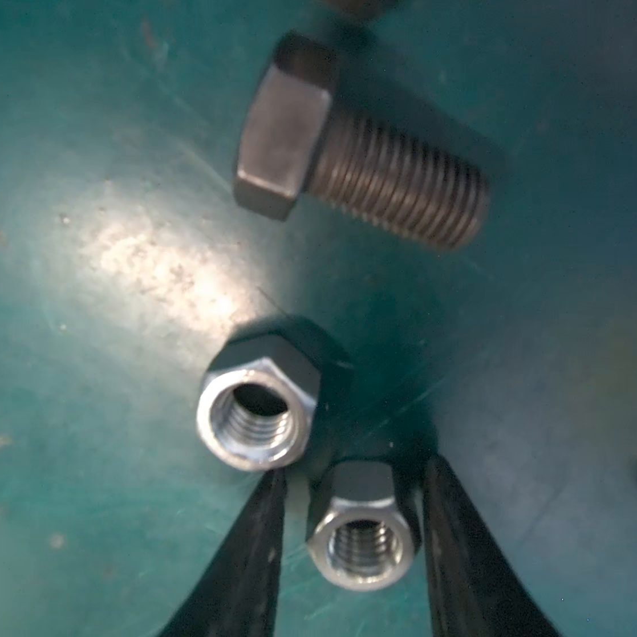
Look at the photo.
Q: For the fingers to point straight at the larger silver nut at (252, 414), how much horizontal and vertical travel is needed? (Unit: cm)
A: Left 2.4 centimeters, up 2.4 centimeters.
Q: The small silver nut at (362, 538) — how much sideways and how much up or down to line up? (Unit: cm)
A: Right 0.1 centimeters, down 0.3 centimeters.
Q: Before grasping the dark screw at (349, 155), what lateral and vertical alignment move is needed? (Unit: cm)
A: Left 0.3 centimeters, up 7.8 centimeters.
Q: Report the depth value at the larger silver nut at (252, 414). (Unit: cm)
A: 8.8 centimeters.
